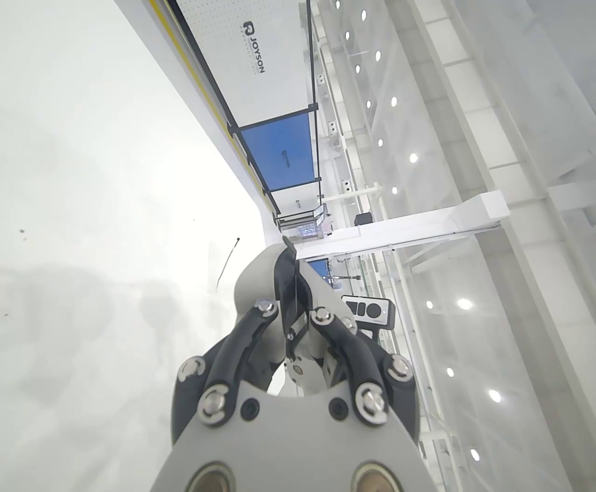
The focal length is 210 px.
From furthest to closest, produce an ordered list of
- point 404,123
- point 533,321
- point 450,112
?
point 404,123 → point 450,112 → point 533,321

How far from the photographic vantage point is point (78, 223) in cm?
15.8

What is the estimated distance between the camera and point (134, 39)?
9.54 inches

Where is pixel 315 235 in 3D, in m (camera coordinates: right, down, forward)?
(0.453, -0.248, 3.642)

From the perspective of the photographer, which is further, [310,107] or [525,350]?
[525,350]

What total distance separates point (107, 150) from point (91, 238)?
86mm

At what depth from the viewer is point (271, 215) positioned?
9.872 feet

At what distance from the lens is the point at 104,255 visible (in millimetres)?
175

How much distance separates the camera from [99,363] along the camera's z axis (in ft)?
0.522

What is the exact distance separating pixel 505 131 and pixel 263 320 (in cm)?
401.3

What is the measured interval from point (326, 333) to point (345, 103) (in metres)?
6.107

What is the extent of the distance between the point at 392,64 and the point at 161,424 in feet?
18.007

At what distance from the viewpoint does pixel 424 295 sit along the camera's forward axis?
4.040 meters

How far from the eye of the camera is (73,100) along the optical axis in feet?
0.540

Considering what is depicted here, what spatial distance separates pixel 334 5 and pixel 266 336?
7.179m

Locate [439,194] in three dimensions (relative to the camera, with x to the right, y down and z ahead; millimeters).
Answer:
(2439, -902, 3390)

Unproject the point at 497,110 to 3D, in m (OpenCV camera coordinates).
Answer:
(2.673, -1.795, 2.678)

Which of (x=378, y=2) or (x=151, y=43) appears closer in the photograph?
(x=151, y=43)

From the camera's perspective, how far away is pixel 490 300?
9.404 ft

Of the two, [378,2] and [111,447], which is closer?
[111,447]

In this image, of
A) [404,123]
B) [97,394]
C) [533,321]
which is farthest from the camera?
[404,123]

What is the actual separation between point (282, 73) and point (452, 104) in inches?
113.36

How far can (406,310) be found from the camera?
14.304ft
